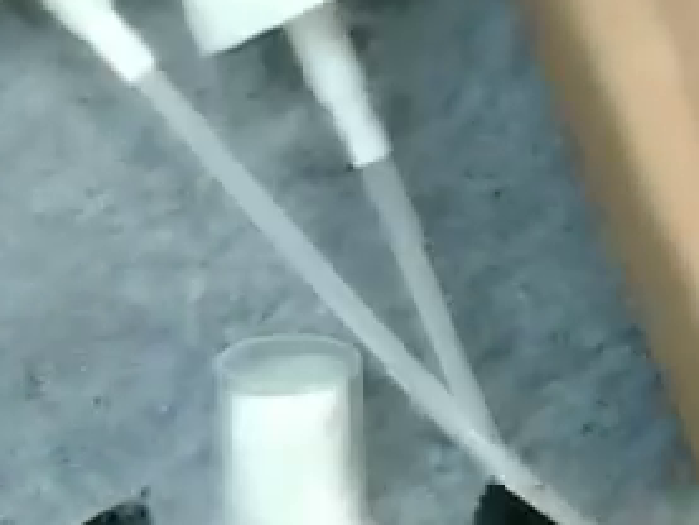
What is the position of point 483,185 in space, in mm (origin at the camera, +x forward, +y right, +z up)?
(137, 15, 9)

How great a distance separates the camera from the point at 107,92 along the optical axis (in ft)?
0.43

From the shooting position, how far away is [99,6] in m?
0.12

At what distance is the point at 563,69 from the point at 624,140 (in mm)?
19

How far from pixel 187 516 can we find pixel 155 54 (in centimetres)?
6.0

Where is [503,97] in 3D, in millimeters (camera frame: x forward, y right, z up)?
(134, 17, 18)

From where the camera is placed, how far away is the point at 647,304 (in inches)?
5.11

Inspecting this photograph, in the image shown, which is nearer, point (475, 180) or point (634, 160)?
point (634, 160)

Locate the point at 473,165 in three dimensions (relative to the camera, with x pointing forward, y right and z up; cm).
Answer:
(13.6, 1.4, 1.1)

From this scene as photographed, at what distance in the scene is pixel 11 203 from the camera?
0.13 metres

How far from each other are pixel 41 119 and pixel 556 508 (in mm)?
81

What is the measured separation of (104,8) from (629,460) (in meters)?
0.09

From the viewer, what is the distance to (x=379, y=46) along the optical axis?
5.16 inches

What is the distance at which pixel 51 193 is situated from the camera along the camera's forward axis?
13.3cm

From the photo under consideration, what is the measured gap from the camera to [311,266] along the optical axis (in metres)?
0.14

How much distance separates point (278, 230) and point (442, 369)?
0.089ft

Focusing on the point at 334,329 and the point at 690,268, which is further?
the point at 334,329

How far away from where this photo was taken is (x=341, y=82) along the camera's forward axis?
11.9 cm

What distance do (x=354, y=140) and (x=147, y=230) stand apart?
0.03m

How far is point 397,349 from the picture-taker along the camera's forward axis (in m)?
0.14
